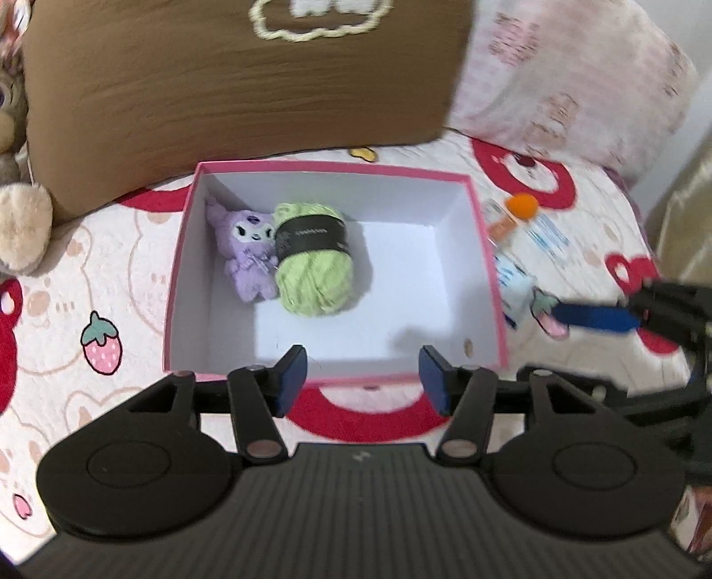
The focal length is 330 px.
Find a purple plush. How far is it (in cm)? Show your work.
Position in the image: (246, 249)
Edges: (238, 210), (257, 300)
Size in pixels = sqrt((257 - 238)^2 + (300 - 210)^2) = 92 px
Actual size ≈ 10.1 cm
Depth = focal length * actual size / size in pixels = 330 * 10.1 / 92 = 36.2 cm
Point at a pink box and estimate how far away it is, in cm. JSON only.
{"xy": [486, 249], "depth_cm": 31.4}
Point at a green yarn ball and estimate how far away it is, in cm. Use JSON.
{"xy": [313, 262], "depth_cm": 31.7}
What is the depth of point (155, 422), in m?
0.06
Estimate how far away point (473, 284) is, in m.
0.34
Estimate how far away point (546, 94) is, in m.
0.42
